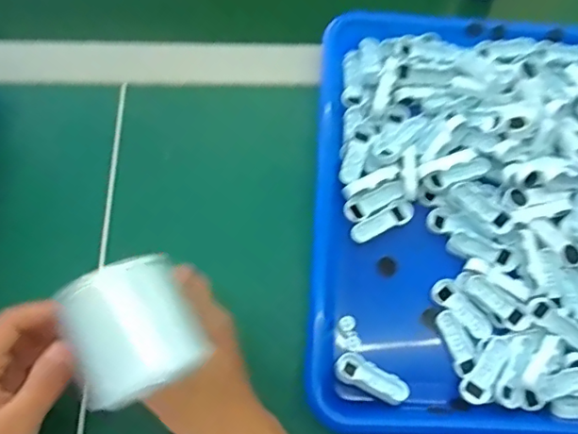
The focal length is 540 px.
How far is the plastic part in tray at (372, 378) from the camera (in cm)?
37.8
